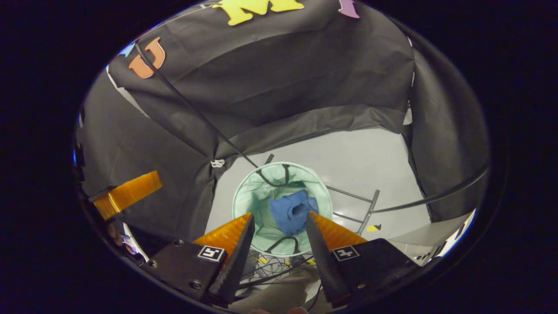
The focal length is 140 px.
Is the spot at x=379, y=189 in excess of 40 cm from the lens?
Yes.
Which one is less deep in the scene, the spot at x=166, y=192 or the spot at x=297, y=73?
The spot at x=297, y=73.
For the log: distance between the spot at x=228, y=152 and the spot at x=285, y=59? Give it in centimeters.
About 91.8 cm.
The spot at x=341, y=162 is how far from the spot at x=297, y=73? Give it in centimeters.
About 69.2 cm.
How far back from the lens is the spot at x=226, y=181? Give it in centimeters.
About 120.0 cm.
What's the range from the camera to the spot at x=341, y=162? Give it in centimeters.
About 89.5 cm.
